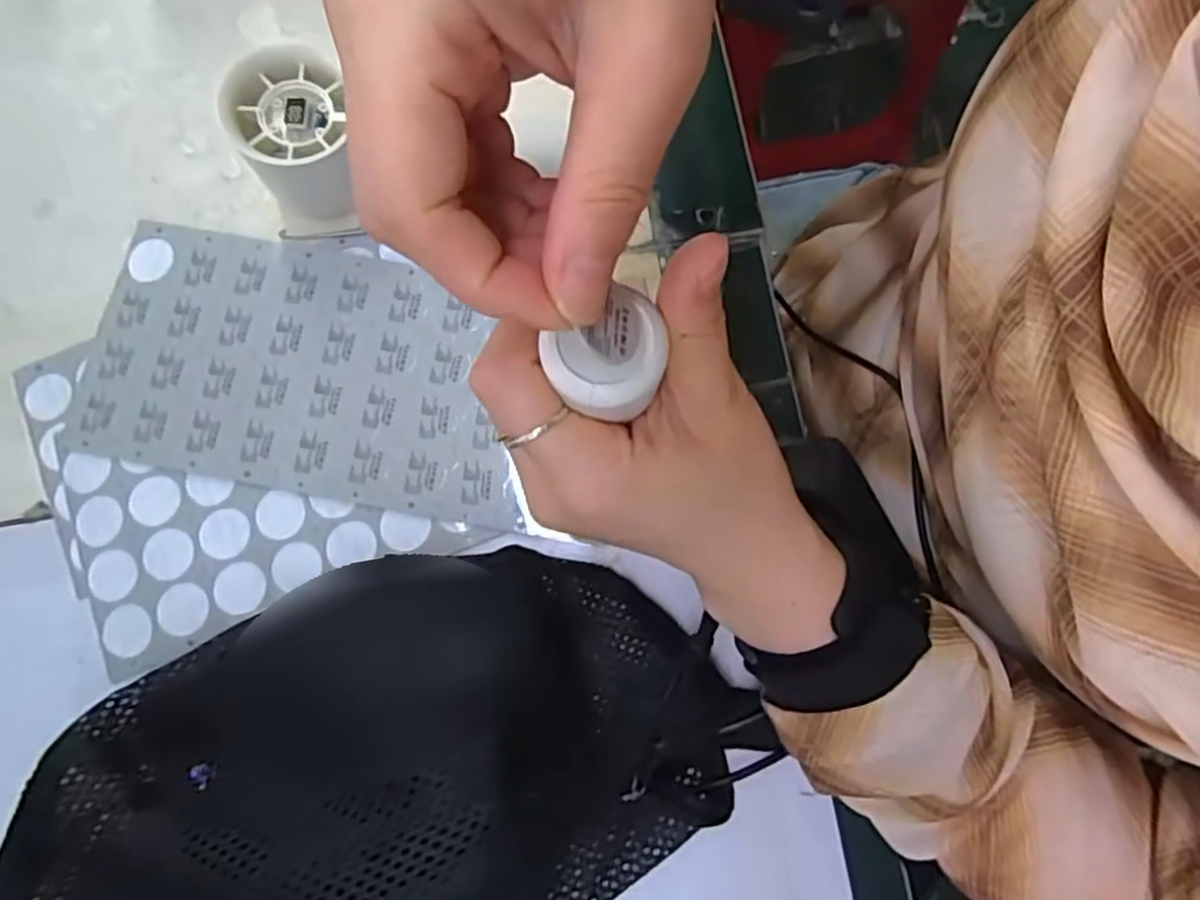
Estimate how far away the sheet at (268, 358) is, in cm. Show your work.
Endpoints: (64, 432), (527, 521)
Physical size ≈ 21.4 cm
Size in the image = √((527 - 64)² + (521 - 432)²) = 471 px
Focal length ≈ 720 px
Distance from the camera = focal length · physical size / size in the image = 720 · 21.4 / 471 = 32.7 cm
